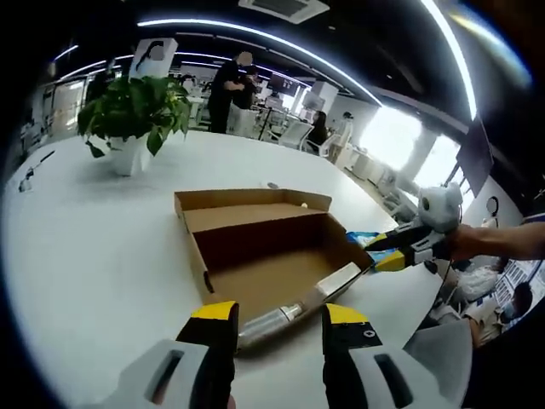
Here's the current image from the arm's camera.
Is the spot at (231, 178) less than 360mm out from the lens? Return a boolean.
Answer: false
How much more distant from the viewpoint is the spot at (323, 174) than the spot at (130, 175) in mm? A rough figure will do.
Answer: 556mm
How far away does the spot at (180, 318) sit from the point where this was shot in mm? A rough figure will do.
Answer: 195mm
